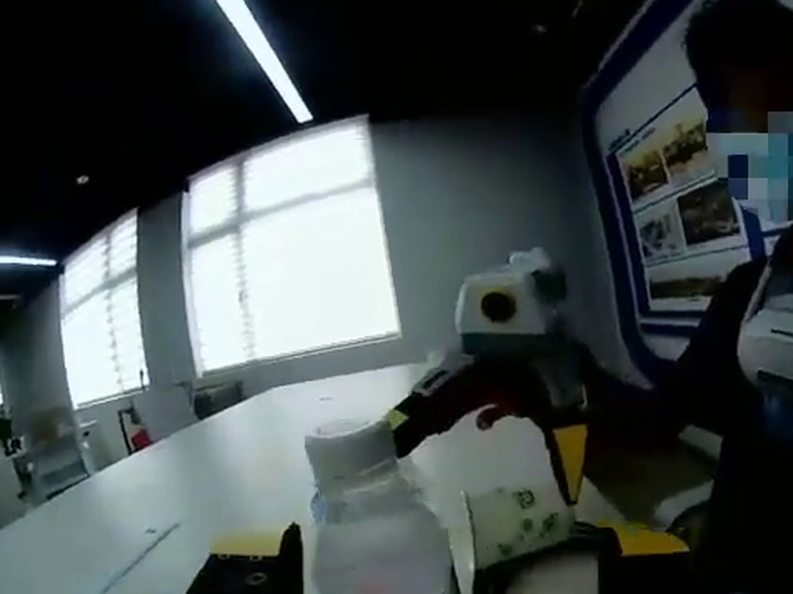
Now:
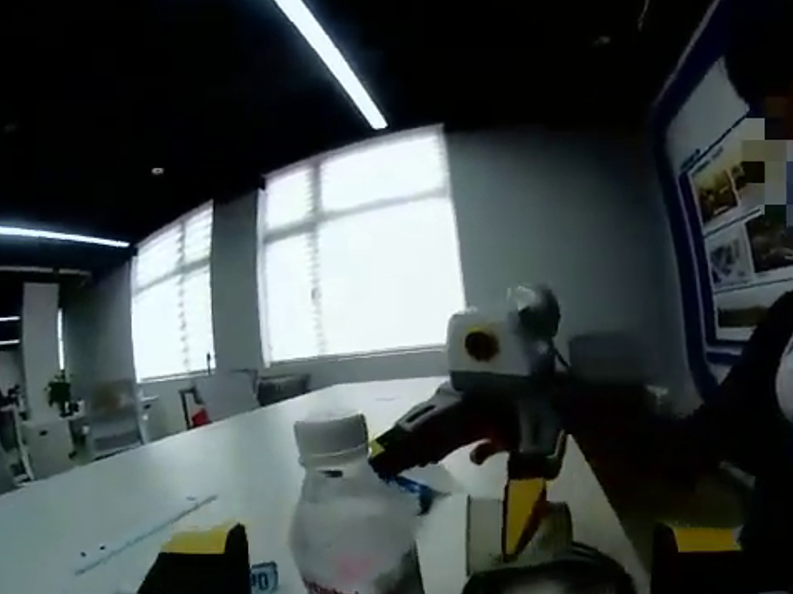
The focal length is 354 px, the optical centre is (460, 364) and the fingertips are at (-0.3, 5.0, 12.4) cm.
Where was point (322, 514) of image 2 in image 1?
[350, 535]
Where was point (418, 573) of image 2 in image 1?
[457, 585]
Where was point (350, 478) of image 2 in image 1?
[380, 494]
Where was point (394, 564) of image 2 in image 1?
[444, 584]
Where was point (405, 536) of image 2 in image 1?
[445, 547]
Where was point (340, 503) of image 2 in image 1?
[370, 521]
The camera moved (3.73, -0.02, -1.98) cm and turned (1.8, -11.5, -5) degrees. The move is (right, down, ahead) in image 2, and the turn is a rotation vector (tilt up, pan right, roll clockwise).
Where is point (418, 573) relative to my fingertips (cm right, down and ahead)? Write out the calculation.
In image 1: (457, 585)
Lens distortion: significant, but it mostly cancels in the depth
Without the rotation = (457, 585) rotated by (-1.8, 11.5, 5) degrees = (509, 606)
Disparity in x = 509 - 418 = 91 px
Pixels from centre = 509 - 460 = 49 px
Depth = (focal length * move right - pixels from centre * move ahead) / disparity = (354 * 3.73 - 49 * (-1.98)) / 91 = (1320.42 - (-97.02)) / 91 = 1417.44 / 91 = 15.6 cm
Right of the camera ≈ -2.1 cm
Down from the camera ≈ 10.6 cm
Offset = (right, down, depth) - fingertips = (-2.1, 10.6, 15.6) - (-0.3, 5.0, 12.4) = (-1.8, 5.6, 3.2) cm
Between the fingers? no
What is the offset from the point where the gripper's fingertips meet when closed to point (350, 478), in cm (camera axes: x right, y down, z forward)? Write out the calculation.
In image 1: (380, 494)
Lens distortion: small
Without the rotation = (380, 494) rotated by (-1.8, 11.5, 5) degrees = (441, 499)
Disparity in x = 441 - 350 = 91 px
Pixels from centre = 441 - 460 = -19 px
Depth = (focal length * move right - pixels from centre * move ahead) / disparity = (354 * 3.73 - (-19) * (-1.98)) / 91 = (1320.42 - 37.62) / 91 = 1282.8 / 91 = 14.1 cm
Right of the camera ≈ -4.7 cm
Down from the camera ≈ 4.9 cm
Offset = (right, down, depth) - fingertips = (-4.7, 4.9, 14.1) - (-0.3, 5.0, 12.4) = (-4.4, -0.1, 1.7) cm
Between the fingers? no
